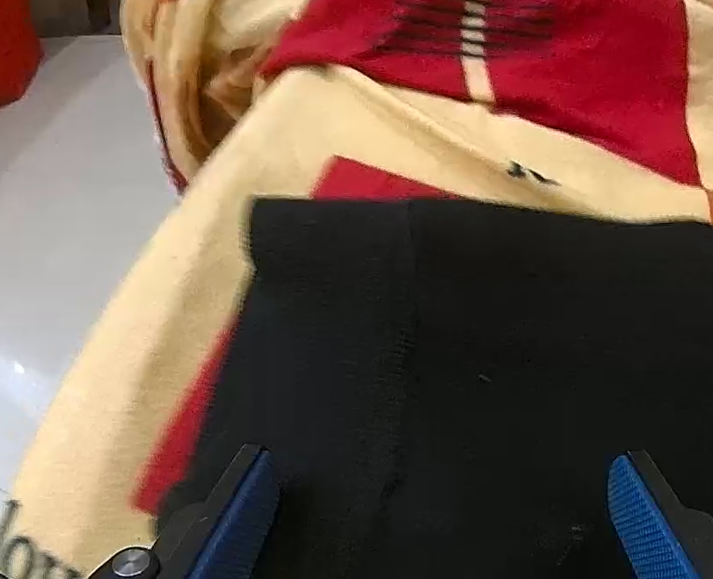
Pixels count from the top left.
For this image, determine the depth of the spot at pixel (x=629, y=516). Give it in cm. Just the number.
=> 9.1
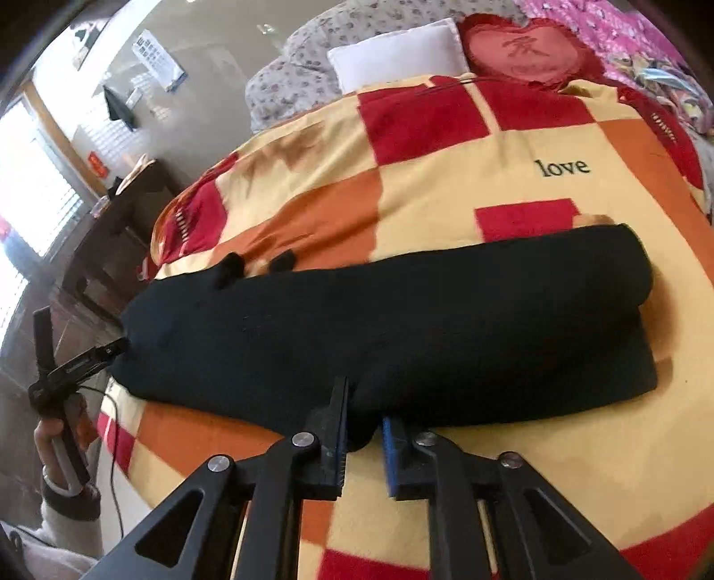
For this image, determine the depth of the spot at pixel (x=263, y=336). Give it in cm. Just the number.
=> 16.8
